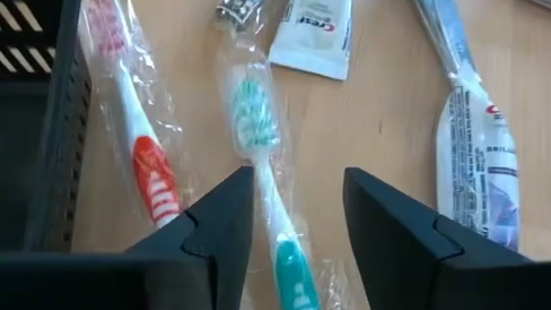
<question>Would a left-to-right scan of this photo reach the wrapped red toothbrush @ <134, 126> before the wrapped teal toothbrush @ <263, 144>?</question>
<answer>yes</answer>
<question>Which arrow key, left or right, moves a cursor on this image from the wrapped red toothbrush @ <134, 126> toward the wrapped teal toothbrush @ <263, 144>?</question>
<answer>right</answer>
